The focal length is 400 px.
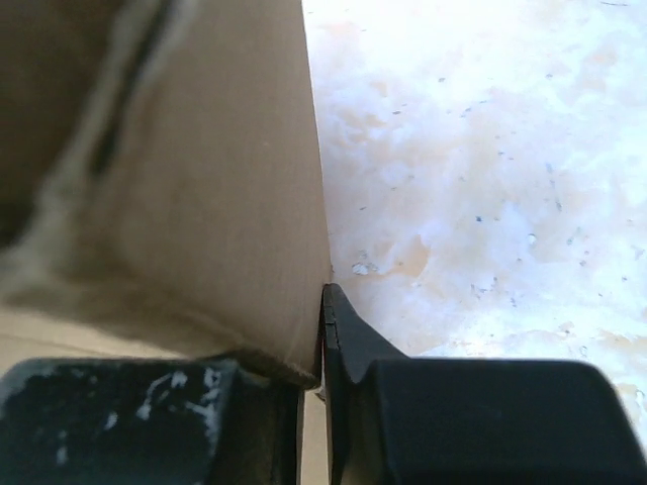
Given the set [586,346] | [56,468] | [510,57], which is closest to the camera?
[56,468]

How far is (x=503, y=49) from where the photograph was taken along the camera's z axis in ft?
0.67

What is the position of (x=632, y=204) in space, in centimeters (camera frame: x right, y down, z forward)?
(14.8, -2.0, 18.7)

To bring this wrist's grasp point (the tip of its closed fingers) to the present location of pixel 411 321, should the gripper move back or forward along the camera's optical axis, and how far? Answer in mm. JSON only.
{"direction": "forward", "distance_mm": 44}

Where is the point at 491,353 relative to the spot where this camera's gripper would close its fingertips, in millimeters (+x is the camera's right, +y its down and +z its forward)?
(84, 31, 38)

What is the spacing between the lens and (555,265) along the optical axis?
18.8cm

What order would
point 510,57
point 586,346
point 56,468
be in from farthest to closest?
point 510,57, point 586,346, point 56,468

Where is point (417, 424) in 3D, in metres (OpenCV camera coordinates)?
(0.007, 0.014, 0.032)

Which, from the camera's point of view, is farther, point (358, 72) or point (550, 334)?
point (358, 72)

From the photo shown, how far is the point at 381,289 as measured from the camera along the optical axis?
0.20 meters

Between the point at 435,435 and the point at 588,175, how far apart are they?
20.7cm

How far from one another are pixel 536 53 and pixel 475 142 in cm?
5.7

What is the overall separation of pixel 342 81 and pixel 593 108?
12.7 cm

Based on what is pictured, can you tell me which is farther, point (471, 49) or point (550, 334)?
point (471, 49)

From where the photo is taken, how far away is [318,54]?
21.6 centimetres

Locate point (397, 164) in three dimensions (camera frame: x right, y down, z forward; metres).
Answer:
(0.038, -0.042, 0.203)

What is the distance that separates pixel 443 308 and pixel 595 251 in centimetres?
7.7

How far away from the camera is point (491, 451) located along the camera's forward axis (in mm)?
30

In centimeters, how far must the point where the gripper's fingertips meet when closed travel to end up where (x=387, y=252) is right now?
6.3

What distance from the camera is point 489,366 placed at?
0.116 feet

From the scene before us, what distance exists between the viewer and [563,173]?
0.632 ft

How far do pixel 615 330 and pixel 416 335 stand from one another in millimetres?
91

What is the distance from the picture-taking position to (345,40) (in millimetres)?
215

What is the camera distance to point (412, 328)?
19.3cm

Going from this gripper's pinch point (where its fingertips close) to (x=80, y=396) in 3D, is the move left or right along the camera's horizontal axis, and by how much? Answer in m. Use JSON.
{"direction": "left", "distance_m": 0.016}

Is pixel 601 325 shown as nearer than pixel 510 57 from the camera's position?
Yes
